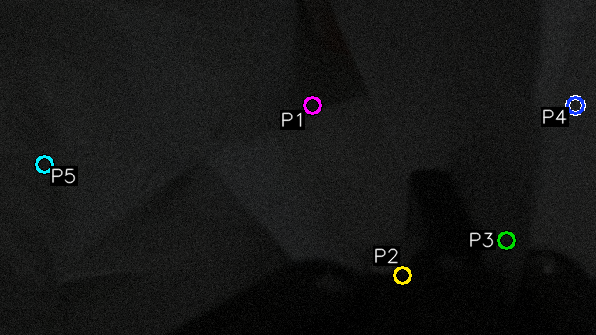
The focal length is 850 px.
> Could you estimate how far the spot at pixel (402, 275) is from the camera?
Close to 5.2 inches.
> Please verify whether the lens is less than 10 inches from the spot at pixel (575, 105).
No.
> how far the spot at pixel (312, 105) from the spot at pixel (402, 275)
approx 16.8 inches
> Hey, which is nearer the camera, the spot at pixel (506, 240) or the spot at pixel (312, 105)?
The nearer one is the spot at pixel (506, 240).
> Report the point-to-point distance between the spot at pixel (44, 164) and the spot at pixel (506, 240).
Somewhere around 17.8 inches.
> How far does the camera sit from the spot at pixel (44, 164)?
Somewhere near 21.4 inches.
